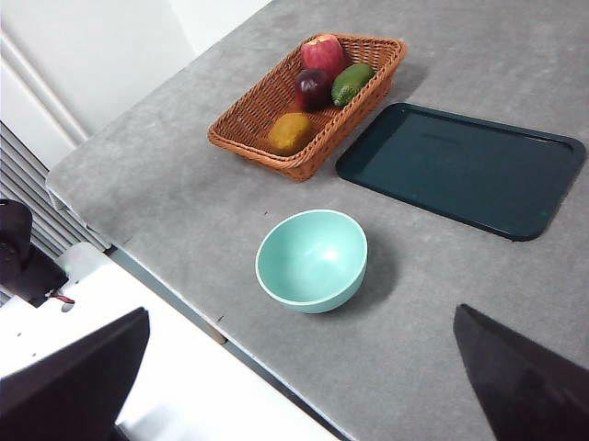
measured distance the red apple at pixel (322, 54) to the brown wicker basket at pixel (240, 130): 17.5 cm
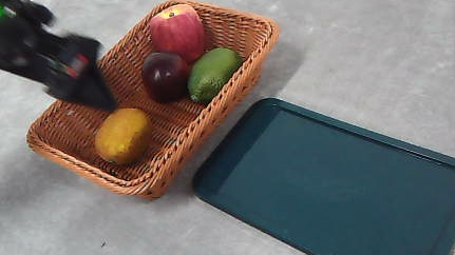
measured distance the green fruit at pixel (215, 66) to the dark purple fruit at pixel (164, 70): 6.2 cm
